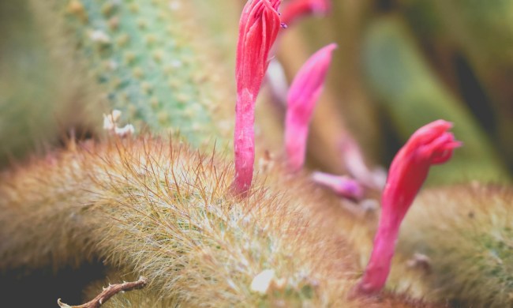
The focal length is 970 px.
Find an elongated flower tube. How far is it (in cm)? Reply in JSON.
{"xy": [403, 194], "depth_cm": 23.8}
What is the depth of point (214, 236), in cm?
21.1
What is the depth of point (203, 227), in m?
0.213
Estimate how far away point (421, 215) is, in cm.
27.7
